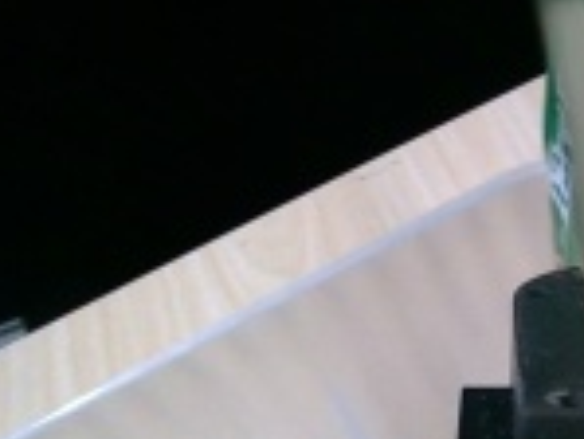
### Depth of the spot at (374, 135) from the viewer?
about 939 millimetres

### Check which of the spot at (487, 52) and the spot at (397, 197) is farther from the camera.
the spot at (487, 52)

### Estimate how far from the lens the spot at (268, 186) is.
about 954 millimetres

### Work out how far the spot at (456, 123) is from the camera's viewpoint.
about 403 millimetres

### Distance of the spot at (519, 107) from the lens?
about 393 millimetres

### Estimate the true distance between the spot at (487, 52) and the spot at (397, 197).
about 579 millimetres

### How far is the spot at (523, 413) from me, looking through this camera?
about 74 millimetres

